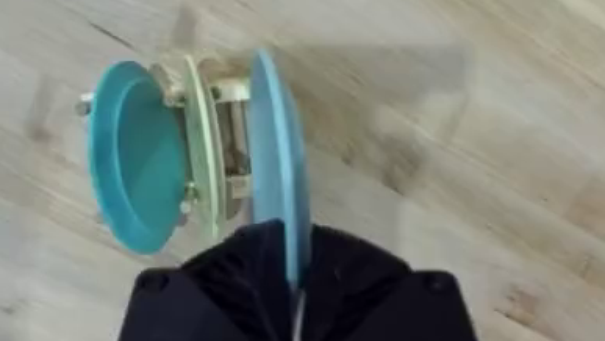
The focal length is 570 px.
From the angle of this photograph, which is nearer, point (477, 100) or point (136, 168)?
point (136, 168)

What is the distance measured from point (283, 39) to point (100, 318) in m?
0.243

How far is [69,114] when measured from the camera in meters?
0.393

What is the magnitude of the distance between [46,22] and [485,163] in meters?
0.329

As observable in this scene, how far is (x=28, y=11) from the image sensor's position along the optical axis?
1.249 ft

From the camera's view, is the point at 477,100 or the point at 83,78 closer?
the point at 83,78

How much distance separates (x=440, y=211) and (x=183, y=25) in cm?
23.3

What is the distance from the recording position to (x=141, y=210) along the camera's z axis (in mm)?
321

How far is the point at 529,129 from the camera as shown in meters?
0.441

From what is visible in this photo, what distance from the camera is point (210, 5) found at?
39.6 centimetres

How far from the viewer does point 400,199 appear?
0.435 metres

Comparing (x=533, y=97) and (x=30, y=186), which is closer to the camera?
(x=30, y=186)

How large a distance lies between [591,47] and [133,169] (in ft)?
1.134

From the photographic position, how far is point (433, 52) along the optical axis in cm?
42.2

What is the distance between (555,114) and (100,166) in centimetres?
33.4

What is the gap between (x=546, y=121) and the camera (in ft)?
1.449

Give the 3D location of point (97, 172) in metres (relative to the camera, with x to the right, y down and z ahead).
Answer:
(-0.107, 0.001, 0.296)

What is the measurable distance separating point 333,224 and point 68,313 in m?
0.206

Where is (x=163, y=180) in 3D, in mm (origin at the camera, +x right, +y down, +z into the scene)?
(-87, 6, 355)

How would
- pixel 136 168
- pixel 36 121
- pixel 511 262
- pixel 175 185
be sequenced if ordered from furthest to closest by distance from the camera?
pixel 511 262, pixel 36 121, pixel 175 185, pixel 136 168

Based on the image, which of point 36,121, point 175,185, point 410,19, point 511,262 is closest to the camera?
point 175,185

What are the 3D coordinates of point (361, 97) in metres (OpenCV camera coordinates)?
(0.043, -0.053, 0.420)

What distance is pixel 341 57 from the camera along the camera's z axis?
1.357 feet
